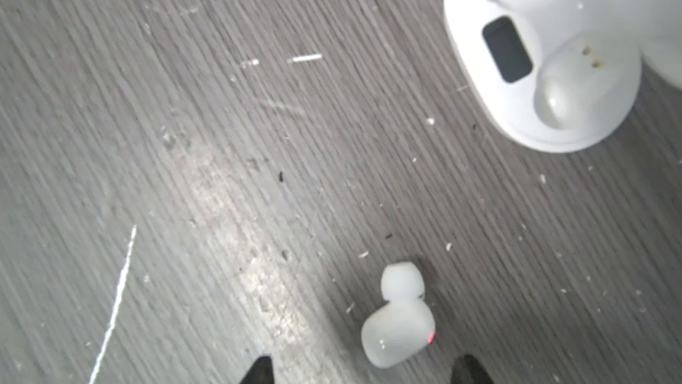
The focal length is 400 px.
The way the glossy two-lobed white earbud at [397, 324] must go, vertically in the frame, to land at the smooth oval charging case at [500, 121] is up.
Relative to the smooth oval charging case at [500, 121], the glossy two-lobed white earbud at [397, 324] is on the left in the image.
